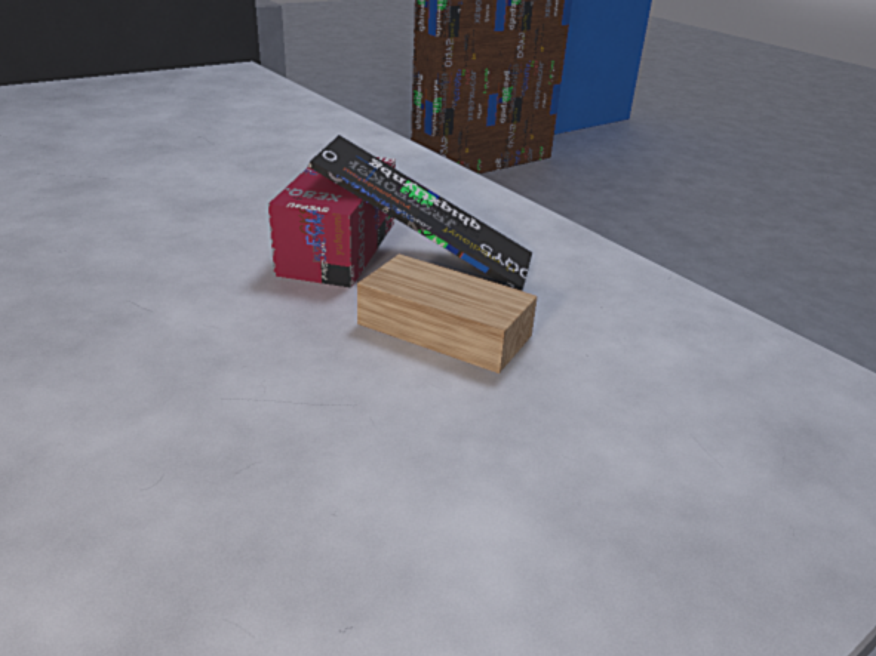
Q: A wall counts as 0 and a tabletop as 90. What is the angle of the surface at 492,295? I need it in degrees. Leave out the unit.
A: 90
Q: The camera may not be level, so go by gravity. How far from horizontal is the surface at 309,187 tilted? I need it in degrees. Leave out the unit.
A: 0
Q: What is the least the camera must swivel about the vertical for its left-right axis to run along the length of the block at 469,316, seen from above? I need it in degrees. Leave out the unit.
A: 29
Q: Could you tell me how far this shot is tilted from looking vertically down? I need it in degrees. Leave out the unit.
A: 58
